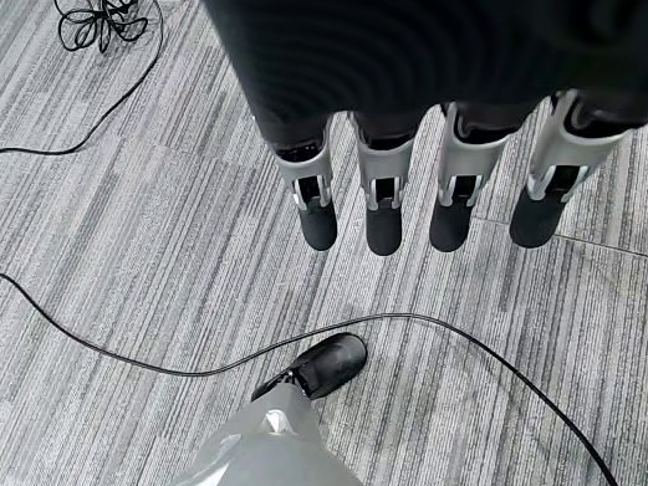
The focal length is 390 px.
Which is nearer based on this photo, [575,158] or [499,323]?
[575,158]

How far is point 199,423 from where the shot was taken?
1.951 feet

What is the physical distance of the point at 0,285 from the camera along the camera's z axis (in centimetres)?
69.1

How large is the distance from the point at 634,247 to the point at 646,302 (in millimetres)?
86

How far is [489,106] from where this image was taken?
85 millimetres

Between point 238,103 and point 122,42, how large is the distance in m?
0.323

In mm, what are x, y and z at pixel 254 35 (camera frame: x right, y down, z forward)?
(-10, -30, 58)

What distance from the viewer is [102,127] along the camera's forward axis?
0.782 meters

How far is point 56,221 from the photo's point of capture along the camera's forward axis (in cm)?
71.9

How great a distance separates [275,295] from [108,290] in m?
0.300

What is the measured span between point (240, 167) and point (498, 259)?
47.3 cm

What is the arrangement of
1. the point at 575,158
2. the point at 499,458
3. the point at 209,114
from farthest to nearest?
the point at 209,114 → the point at 499,458 → the point at 575,158

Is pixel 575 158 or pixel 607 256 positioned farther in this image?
pixel 607 256

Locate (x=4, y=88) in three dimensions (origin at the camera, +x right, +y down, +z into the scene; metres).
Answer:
(-0.682, -0.329, 0.825)

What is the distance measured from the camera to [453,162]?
0.411ft

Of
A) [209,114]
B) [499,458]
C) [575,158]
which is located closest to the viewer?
[575,158]

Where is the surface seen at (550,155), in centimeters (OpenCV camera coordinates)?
(6.2, -2.4, 11.1)

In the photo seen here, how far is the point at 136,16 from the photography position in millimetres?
857

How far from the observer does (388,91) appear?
0.067 m

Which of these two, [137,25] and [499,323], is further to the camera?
[137,25]

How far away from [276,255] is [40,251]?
1.458ft

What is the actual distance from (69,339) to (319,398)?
445 millimetres

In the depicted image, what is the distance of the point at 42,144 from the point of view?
2.569ft
